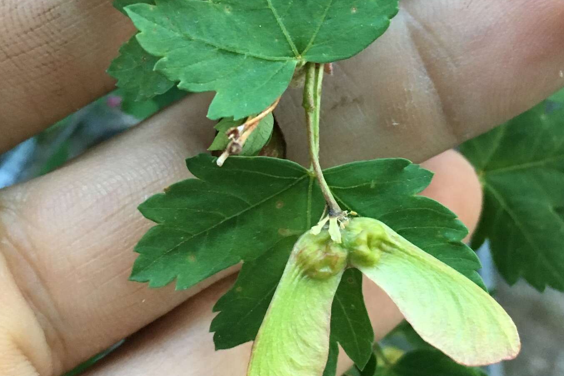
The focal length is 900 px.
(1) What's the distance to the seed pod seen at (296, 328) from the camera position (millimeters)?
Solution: Roughly 92 millimeters.
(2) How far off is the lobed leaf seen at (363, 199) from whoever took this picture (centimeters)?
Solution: 10.6 centimeters.
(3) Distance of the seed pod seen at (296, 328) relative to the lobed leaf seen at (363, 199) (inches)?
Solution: About 0.8 inches.
